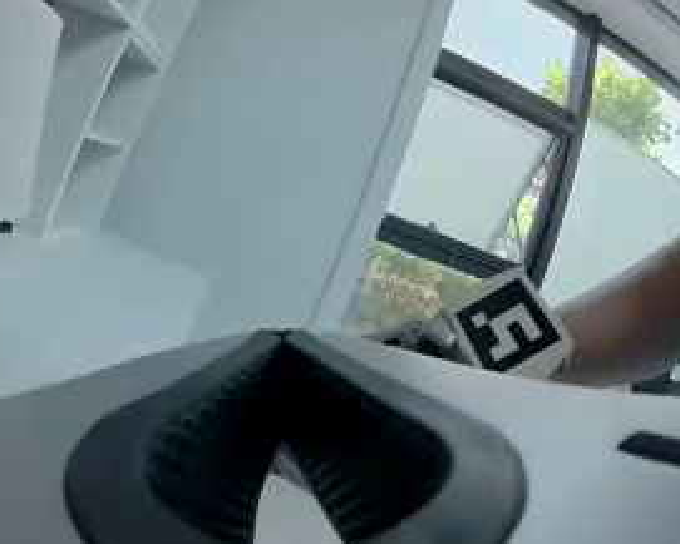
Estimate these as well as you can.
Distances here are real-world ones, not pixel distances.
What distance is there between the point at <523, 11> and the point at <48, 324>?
2.408 m.
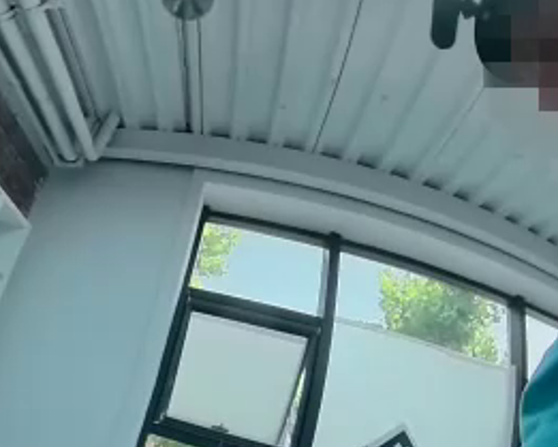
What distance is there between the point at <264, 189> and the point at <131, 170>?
0.901 m.
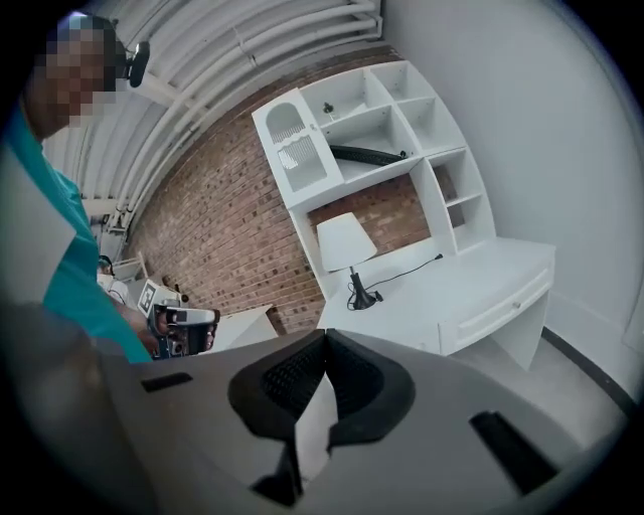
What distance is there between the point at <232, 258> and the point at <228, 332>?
0.605 m.
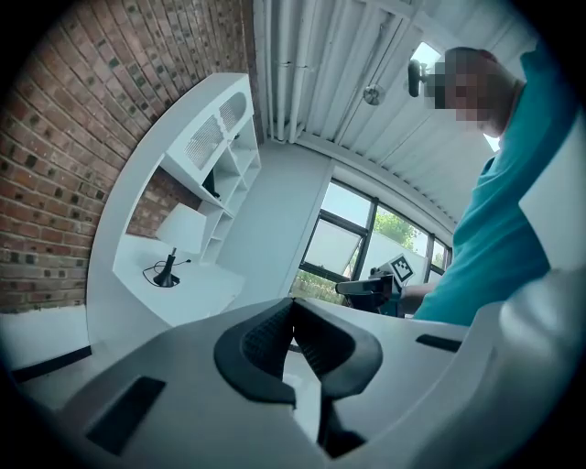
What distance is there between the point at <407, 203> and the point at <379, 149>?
1.090 m.
